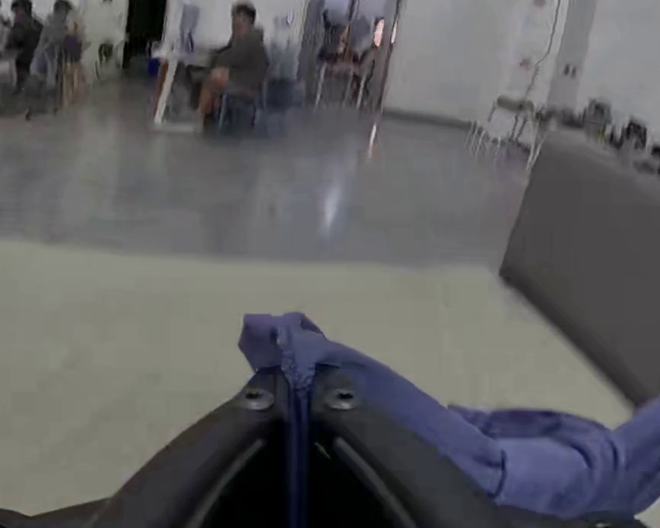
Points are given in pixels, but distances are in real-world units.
Length of the straight line joining point [469, 184] and point [480, 400]?
Answer:
3.89 meters.
Give me the difference in range between point [414, 98] and point [239, 222], the first being farther.
Answer:
4.59 meters.
i need the depth for point [437, 193]
Answer:
4.00 meters.
Estimate how far from the lens point [445, 117] is.
Answer:
7.52 meters.
Give me the direct distance from point [437, 193] to point [445, 117].
Answer:
4.21 meters.
